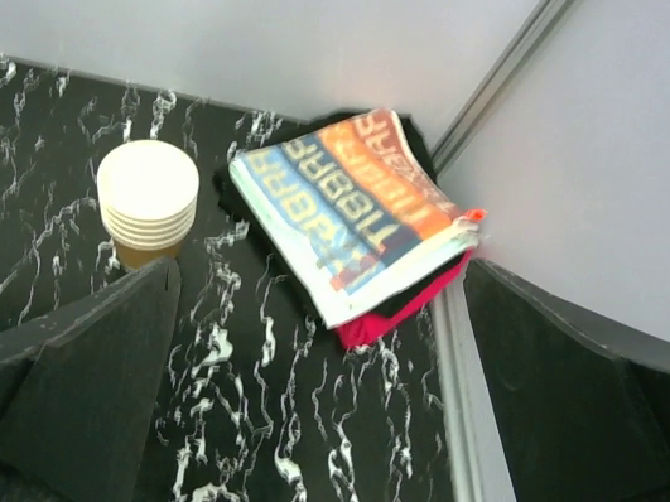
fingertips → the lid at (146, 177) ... 13.5 in
